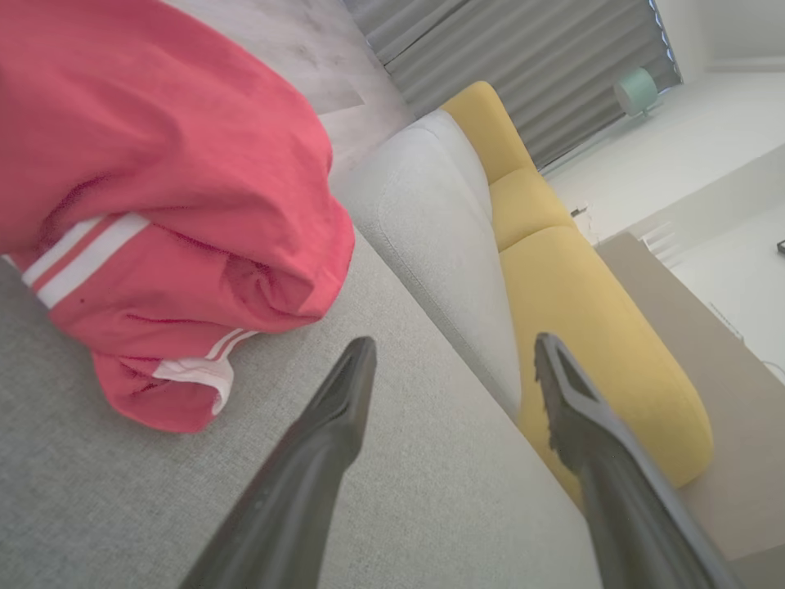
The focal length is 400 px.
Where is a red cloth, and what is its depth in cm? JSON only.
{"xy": [130, 152], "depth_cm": 14.5}
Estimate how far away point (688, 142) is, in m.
2.23
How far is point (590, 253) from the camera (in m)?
1.38
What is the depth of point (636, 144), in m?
2.62
